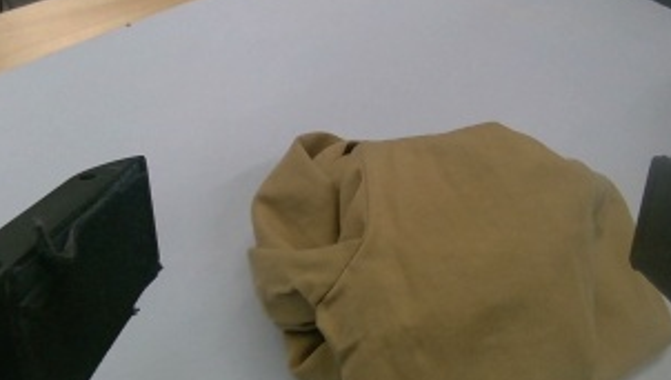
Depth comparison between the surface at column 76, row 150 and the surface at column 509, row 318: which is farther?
the surface at column 76, row 150
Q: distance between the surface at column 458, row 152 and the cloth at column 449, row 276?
around 5.0 cm
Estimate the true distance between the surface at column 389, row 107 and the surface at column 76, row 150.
around 19.5 cm
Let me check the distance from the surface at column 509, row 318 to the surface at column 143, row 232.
around 12.3 cm
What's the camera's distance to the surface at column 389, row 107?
around 32.4 cm
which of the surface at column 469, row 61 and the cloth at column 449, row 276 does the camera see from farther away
the surface at column 469, row 61
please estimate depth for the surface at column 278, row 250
around 19.4 cm
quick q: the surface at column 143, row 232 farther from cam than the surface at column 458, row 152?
nope
